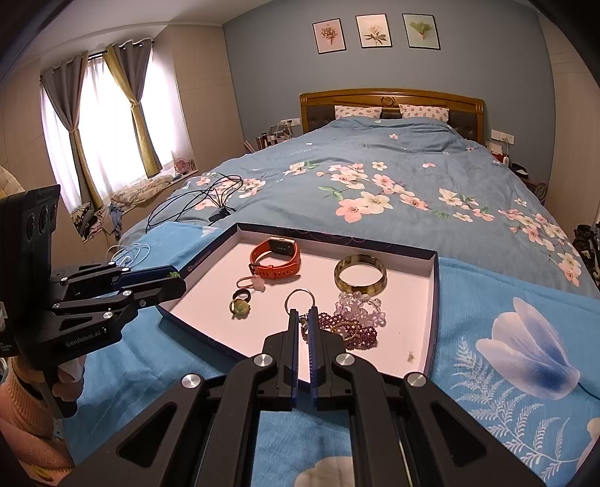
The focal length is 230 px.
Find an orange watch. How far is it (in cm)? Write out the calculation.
Location: (280, 245)
Edges: (249, 258), (300, 258)
Size in pixels = 300 − 249 = 51 px
Actual size ≈ 6.9 cm
Distance from the camera = focal length × actual size ÷ size in pixels = 230 × 6.9 ÷ 51 = 31.1 cm
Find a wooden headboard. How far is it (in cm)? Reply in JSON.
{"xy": [465, 115], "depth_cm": 127.5}
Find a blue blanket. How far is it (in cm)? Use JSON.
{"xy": [492, 321], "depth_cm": 17.4}
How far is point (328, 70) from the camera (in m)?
1.690
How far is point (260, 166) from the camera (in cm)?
110.7
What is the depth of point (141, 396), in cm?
16.3
